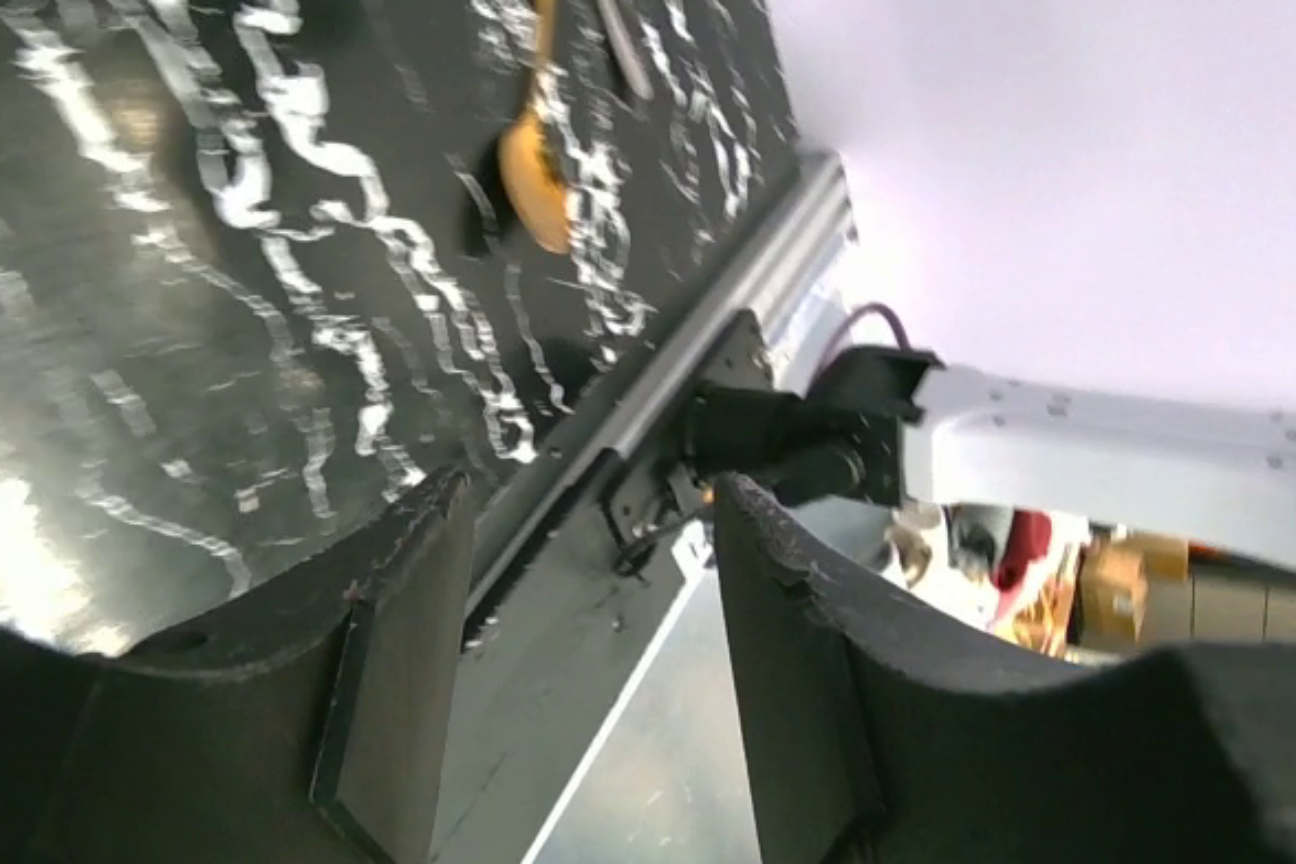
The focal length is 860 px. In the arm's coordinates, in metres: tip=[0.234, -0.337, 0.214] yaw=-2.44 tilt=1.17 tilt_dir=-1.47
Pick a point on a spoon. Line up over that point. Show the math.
Spoon: at (534, 188)
Spot straight below the gripper: (89, 432)
Gap right in the picture: about 0.192 m
Gap up in the picture: about 0.110 m
Picture right, in the arm's axes = (cos(yaw), sin(yaw)) = (cos(-2.44), sin(-2.44)) = (-0.764, -0.645)
Picture up, in the arm's axes = (-sin(yaw), cos(yaw)) = (0.645, -0.764)
Move = gap right * picture right + gap up * picture up = 0.192 * (-0.764, -0.645) + 0.110 * (0.645, -0.764) = (-0.076, -0.208) m
Goal = tip + move = (0.234, -0.337) + (-0.076, -0.208) = (0.158, -0.545) m
Length of the move = sqrt((-0.076)^2 + (-0.208)^2) = 0.221 m
Already lined up (within 0.02 m)? 0.221 >= 0.02, so no
